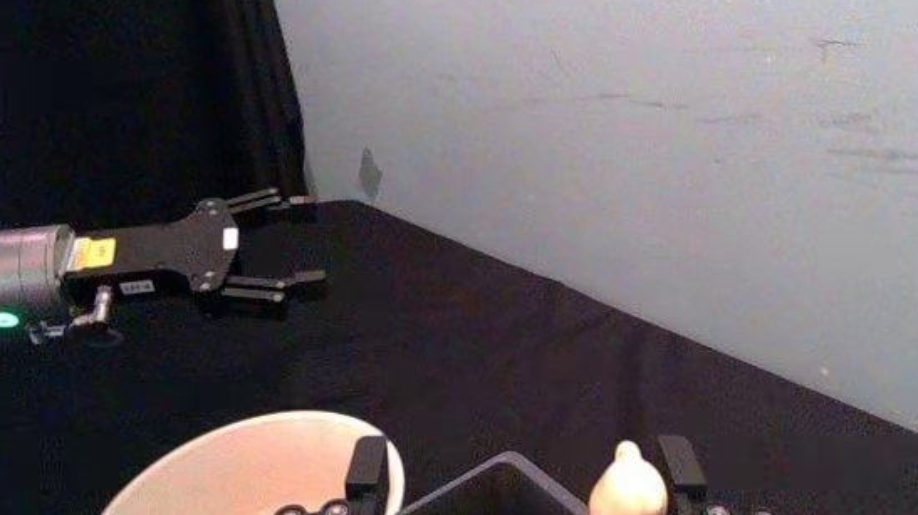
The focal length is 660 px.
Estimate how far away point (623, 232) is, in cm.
54.2
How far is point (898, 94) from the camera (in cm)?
34.6
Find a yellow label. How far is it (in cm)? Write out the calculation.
Position in the image: (89, 252)
Edge pixels: (73, 254), (114, 254)
Size in the image = 114 - 73 = 41 px
True size ≈ 2.4 cm
Distance from the camera = focal length * true size / size in the image = 660 * 2.4 / 41 = 38.6 cm
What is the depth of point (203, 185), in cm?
102.0
